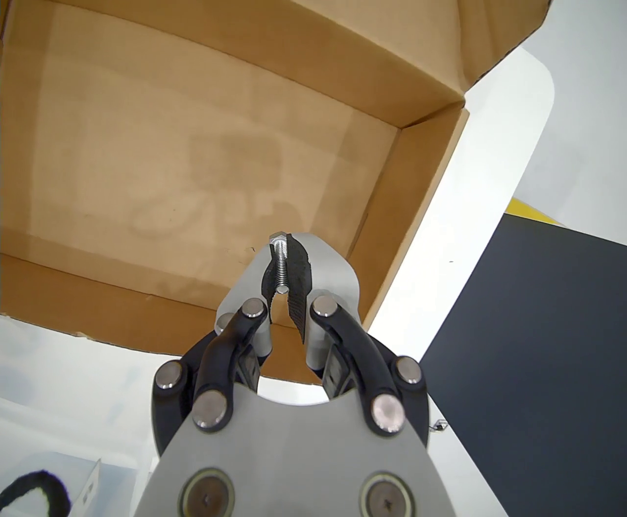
What's the depth of the threaded steel bolt near (281, 267) in this frame, in millimetres?
=> 125mm
For pixel (435, 242) and pixel (385, 201), whose distance to the camera is larger?
=> Pixel (435, 242)
distance camera pixel (150, 427)
Measure in millimetres.
=> 272mm
